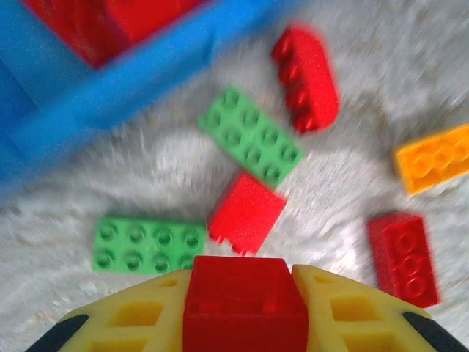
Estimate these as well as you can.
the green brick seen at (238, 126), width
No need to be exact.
The green brick seen at (238, 126): about 3 cm.
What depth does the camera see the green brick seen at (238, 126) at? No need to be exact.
The camera is 17 cm from the green brick seen at (238, 126).
